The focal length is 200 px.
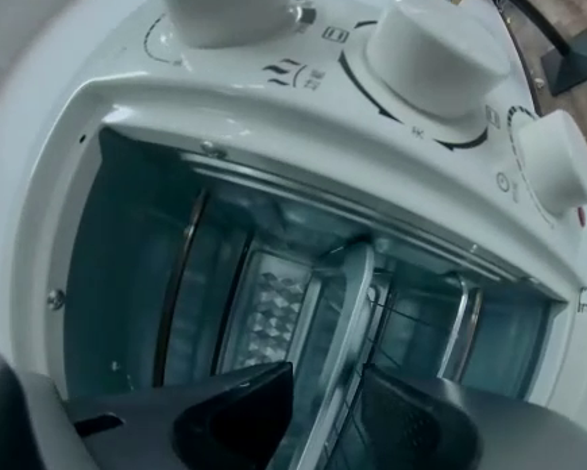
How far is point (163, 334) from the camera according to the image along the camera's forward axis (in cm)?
10.4

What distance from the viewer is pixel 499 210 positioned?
0.039m

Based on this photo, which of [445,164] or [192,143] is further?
[192,143]

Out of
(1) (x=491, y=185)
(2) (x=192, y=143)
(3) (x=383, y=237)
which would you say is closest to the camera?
(1) (x=491, y=185)

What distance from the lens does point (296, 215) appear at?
0.298 feet

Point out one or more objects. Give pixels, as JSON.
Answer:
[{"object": "baking tray", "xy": [354, 281]}]

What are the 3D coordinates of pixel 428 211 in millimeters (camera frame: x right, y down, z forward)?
(33, -7, 45)

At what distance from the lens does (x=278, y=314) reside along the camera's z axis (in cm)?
24.5

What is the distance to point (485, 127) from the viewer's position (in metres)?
0.042

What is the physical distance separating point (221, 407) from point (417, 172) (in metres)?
0.082

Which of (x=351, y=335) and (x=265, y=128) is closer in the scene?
(x=265, y=128)

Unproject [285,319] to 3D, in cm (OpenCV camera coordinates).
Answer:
(-1.2, 10.5, 24.3)

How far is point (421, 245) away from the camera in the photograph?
0.254 feet

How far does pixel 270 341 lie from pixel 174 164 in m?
0.238

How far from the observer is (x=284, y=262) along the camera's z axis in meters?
0.239

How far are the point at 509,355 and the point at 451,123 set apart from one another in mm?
138

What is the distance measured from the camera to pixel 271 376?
0.069 metres

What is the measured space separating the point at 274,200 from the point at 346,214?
0.029 m
